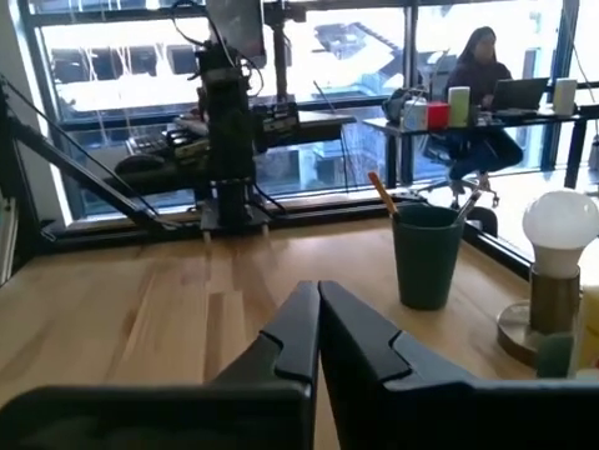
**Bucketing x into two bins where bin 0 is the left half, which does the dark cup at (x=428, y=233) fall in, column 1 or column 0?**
column 1

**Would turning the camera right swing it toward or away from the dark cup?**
toward

